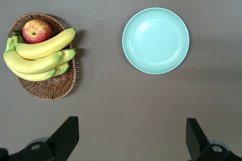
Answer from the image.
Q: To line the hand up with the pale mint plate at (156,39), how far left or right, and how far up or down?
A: Right 0.046 m; up 0.087 m
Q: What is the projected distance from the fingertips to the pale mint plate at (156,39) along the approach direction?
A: About 0.408 m
